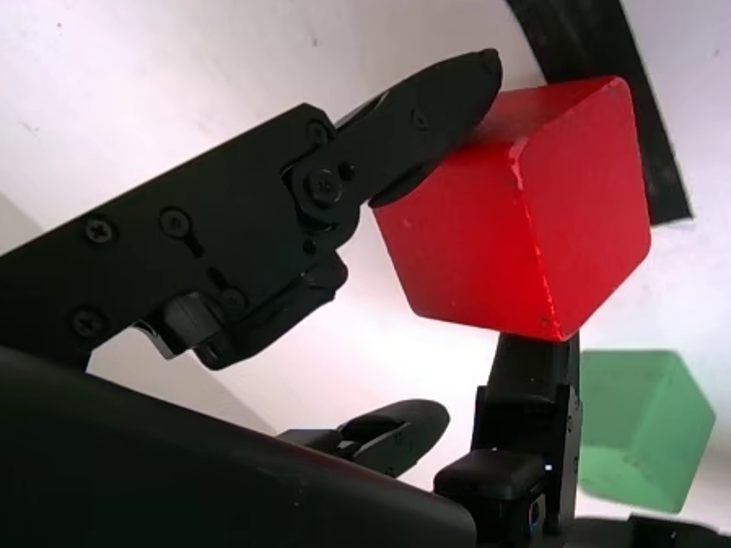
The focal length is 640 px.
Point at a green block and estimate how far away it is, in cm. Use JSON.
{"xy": [634, 431], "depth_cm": 24.3}
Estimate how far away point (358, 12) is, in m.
0.196
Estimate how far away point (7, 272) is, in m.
0.068
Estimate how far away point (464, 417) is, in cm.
43.9
